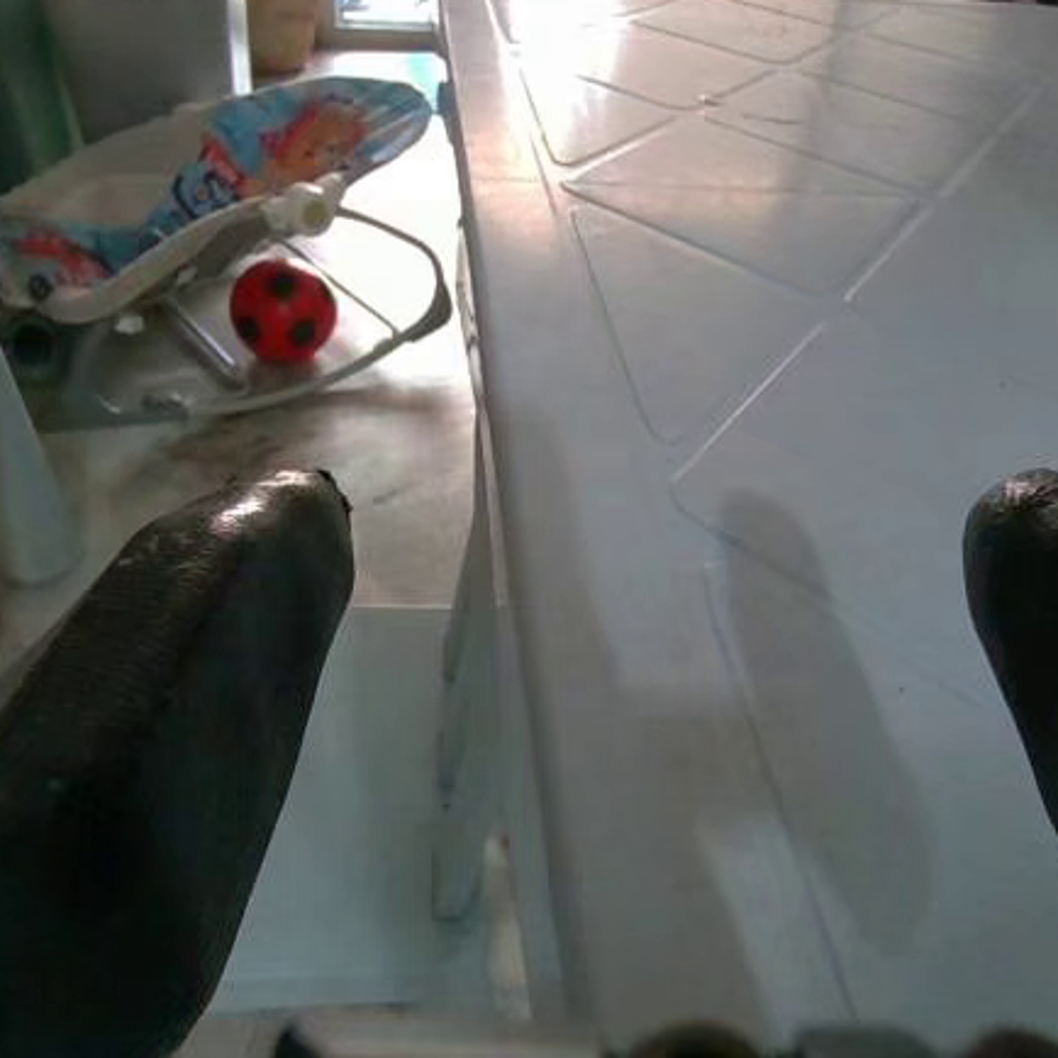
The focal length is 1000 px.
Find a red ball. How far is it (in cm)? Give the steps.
Pixel: (281, 313)
Edge pixels: (241, 272), (319, 349)
Size in the image = √((319 - 241)² + (349 - 272)²) = 110 px
Real size ≈ 14.1 cm
Distance from the camera = focal length · real size / size in the image = 1000 · 14.1 / 110 = 128.2 cm
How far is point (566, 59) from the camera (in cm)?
44.8
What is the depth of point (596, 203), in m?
0.311
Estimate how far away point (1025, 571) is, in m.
0.091
